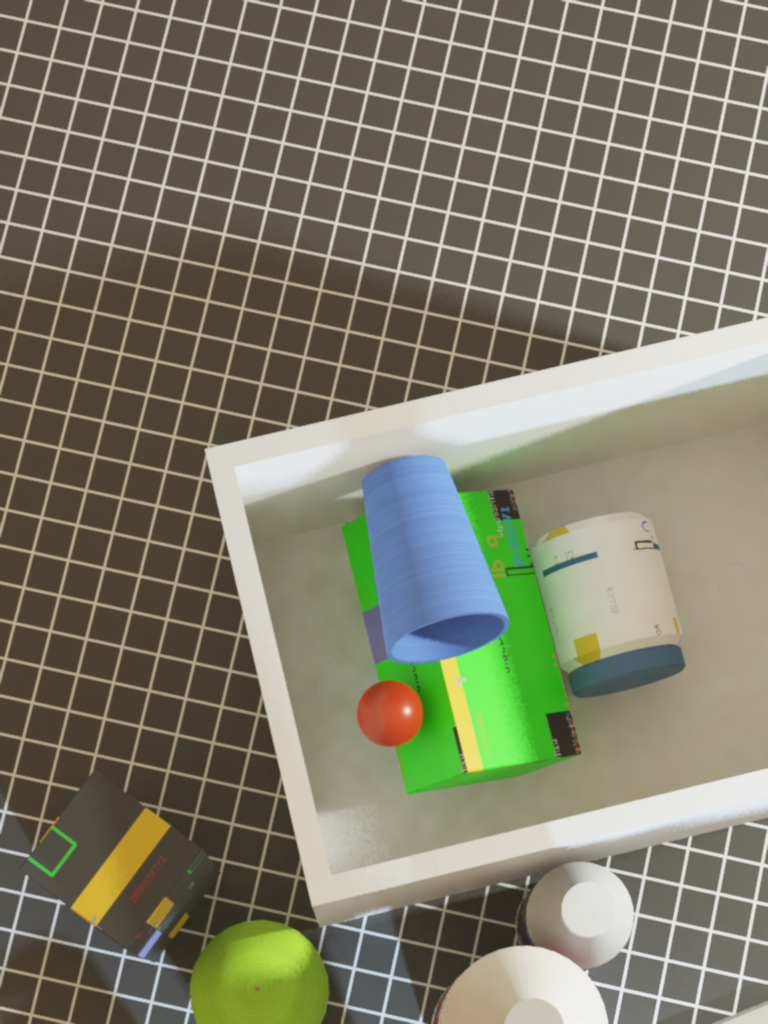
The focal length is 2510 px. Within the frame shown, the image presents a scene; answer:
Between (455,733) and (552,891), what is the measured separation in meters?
0.115

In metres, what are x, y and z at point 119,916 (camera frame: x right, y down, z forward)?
(-0.146, 0.223, 1.383)

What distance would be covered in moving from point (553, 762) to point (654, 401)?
0.233 metres

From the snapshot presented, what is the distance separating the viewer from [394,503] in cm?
145.5

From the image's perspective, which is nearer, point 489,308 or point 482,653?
point 482,653

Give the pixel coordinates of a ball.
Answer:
(390, 713)

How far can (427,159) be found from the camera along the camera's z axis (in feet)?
5.485

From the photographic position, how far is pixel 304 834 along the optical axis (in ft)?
4.452

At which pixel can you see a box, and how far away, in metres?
(121,868), 1.388 metres

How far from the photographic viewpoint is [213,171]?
1.669m

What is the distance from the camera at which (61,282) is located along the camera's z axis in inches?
65.04

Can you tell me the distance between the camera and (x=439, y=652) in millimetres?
1482

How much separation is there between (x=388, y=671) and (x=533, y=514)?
0.527ft

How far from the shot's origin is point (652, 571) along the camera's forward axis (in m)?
1.541

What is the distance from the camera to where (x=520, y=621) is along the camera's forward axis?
1.541 metres

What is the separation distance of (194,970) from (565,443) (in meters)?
0.391

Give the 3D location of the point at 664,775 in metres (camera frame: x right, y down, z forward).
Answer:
(0.177, 0.166, 1.582)
